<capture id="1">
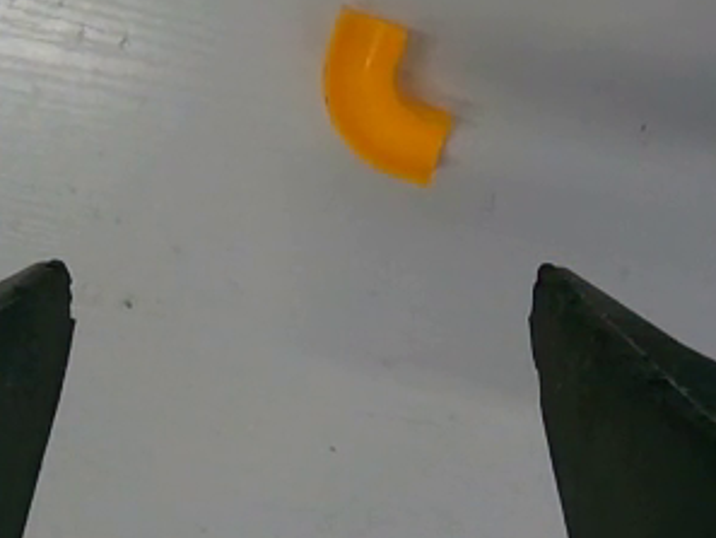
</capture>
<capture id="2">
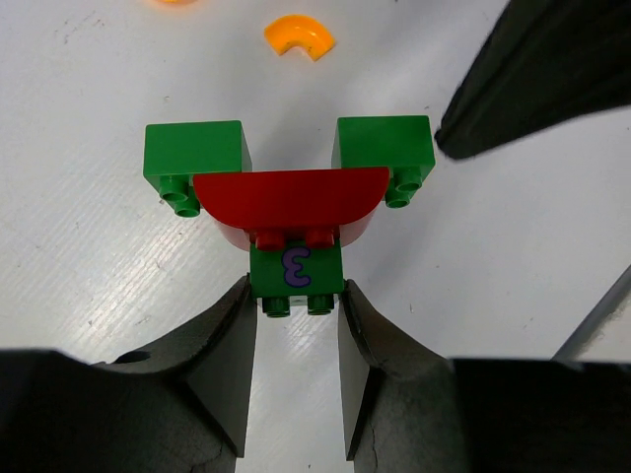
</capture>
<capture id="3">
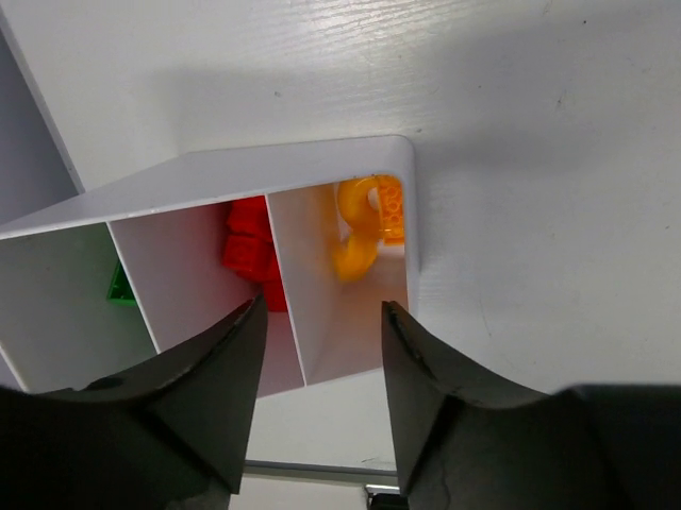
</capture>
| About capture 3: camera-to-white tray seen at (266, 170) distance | 177 mm |
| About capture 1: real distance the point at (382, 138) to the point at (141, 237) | 68 mm |
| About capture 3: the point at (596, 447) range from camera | 31 mm |
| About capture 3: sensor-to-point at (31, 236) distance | 161 mm |
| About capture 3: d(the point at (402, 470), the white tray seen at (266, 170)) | 127 mm |
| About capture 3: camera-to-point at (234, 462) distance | 107 mm |
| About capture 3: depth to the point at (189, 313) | 185 mm |
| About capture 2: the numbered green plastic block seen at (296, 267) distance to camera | 131 mm |
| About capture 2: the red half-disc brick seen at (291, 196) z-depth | 122 mm |
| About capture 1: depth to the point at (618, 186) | 221 mm |
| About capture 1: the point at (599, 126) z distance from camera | 214 mm |
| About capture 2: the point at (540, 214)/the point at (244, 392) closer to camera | The point at (244, 392) |
